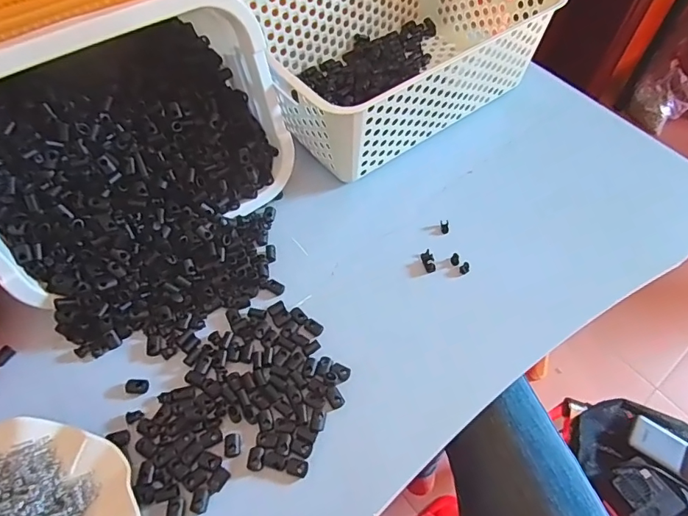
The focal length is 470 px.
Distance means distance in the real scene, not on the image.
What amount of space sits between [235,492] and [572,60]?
1509 mm

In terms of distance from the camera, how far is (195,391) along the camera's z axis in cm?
36.9

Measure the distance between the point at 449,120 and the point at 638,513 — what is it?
1.783 ft

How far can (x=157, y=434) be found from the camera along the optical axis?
1.147 feet

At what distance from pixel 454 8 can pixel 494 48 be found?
17.6 cm

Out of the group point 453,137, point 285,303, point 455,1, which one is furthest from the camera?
point 455,1

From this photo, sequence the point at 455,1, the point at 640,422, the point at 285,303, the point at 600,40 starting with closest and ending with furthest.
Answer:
the point at 285,303
the point at 455,1
the point at 640,422
the point at 600,40

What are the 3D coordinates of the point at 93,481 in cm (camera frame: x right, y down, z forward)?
(-16.3, 14.5, 31.9)

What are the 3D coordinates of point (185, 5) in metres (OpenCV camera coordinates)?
(-0.116, -0.186, 0.345)

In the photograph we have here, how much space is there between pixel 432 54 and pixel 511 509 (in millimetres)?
509

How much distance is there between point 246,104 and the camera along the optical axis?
432 millimetres

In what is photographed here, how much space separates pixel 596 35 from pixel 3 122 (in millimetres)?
1452

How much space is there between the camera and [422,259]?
1.424 ft

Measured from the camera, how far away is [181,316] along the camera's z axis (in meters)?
0.398

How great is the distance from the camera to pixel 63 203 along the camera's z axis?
38.1cm

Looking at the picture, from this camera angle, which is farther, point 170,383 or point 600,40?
point 600,40

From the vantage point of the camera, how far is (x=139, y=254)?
0.399m

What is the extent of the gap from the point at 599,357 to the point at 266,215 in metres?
0.912

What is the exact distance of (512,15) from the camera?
20.47 inches

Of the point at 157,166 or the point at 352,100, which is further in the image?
the point at 352,100

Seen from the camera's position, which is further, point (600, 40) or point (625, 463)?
point (600, 40)

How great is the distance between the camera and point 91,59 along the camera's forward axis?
0.380 m

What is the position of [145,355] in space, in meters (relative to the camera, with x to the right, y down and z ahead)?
(-0.158, 0.078, 0.385)
